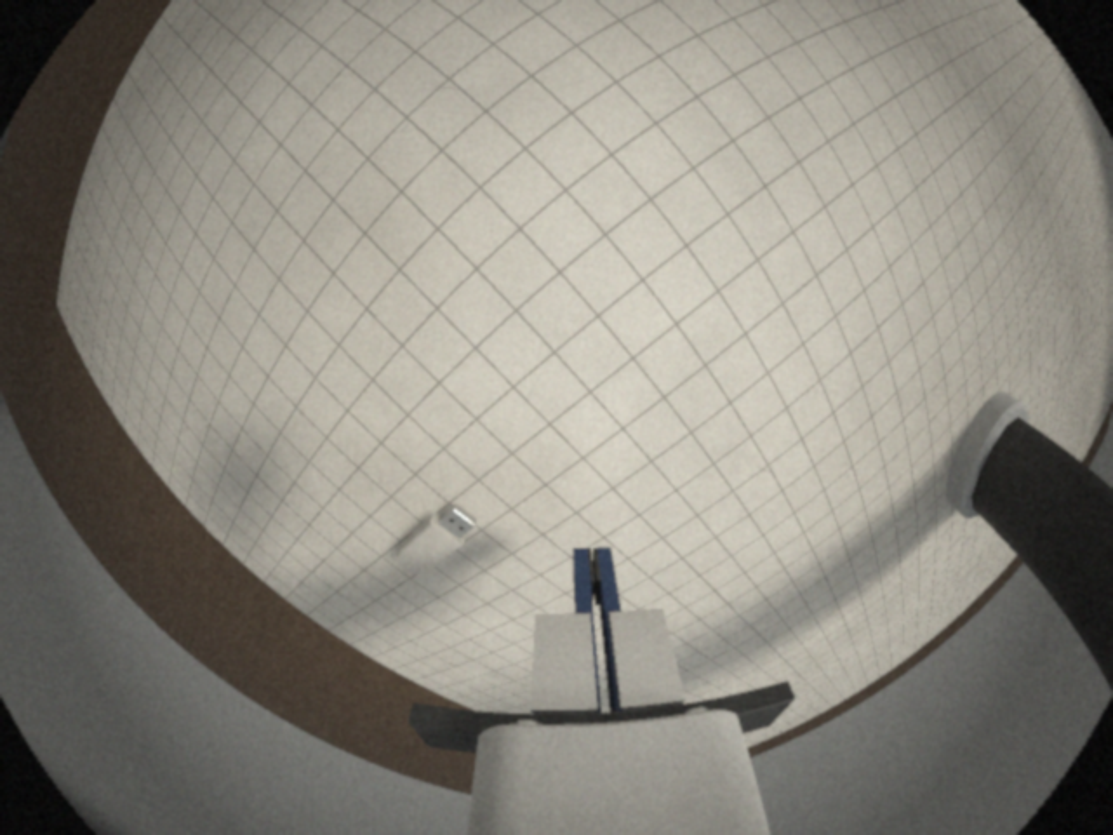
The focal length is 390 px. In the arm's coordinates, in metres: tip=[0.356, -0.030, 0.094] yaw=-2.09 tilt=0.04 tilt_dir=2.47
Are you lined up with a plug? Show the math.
Plug: pixel (435, 540)
Where the gripper would land: (585, 496)
Offset right in the picture ≈ -0.064 m
Offset up in the picture ≈ -0.018 m
Picture right, in the arm's axes = (cos(yaw), sin(yaw)) = (cos(-2.09), sin(-2.09)) = (-0.496, -0.868)
Picture up, in the arm's axes = (-sin(yaw), cos(yaw)) = (0.868, -0.496)
Move = offset right × picture right + offset up × picture up = -0.064 × (-0.496, -0.868) + (-0.018) × (0.868, -0.496) = (0.016, 0.064) m
Target = tip + move = (0.356, -0.030) + (0.016, 0.064) = (0.372, 0.034) m
Length of the move = √(0.016² + 0.064²) = 0.066 m
Lined up (within 0.02 m)? 0.066 ≥ 0.02, so no
